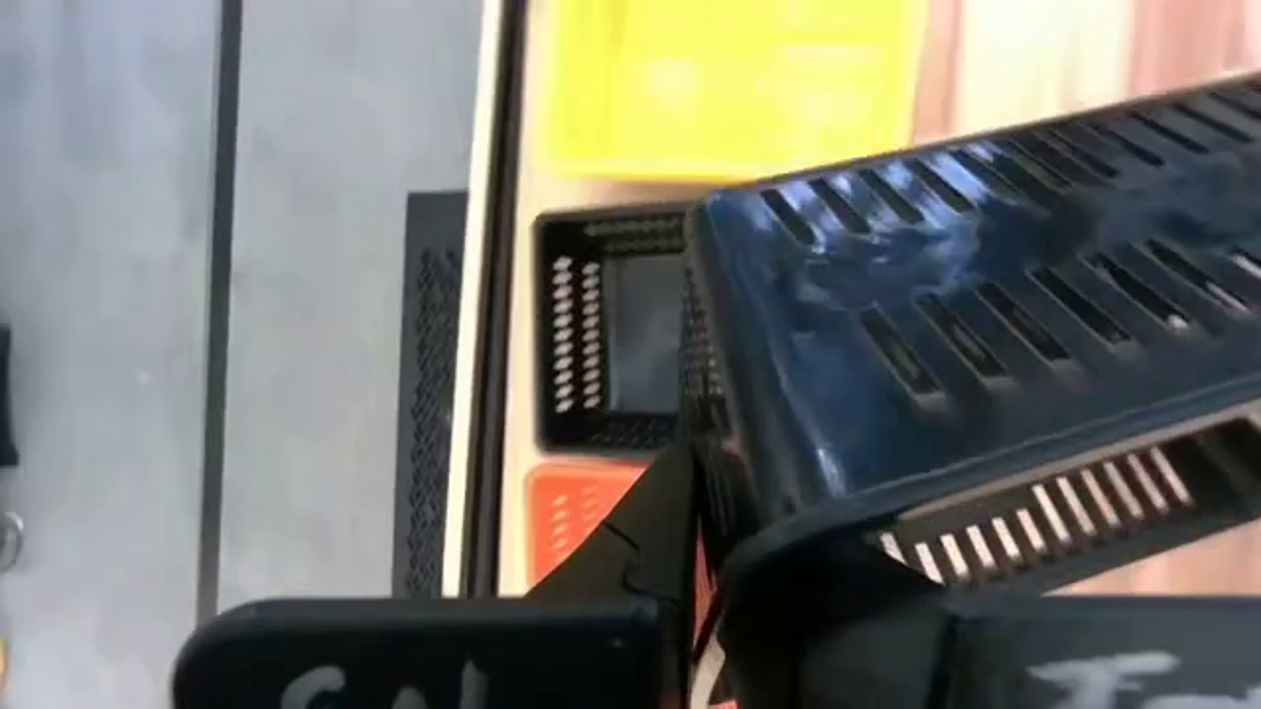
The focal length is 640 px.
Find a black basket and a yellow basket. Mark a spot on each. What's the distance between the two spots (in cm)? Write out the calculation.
Black basket: pixel (611, 249), depth ≈ 31.7 cm
Yellow basket: pixel (706, 89), depth ≈ 32.1 cm
Gap in the image plane ≈ 9.4 cm
Depth gap = 32.1 - 31.7 = 0.4 cm
Straight-line distance = √(gap in the image plane² + depth gap²) = √(9.4² + 0.4²) = 9.4 cm
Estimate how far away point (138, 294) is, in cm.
186.6
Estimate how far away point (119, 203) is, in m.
1.89
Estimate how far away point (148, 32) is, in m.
1.82
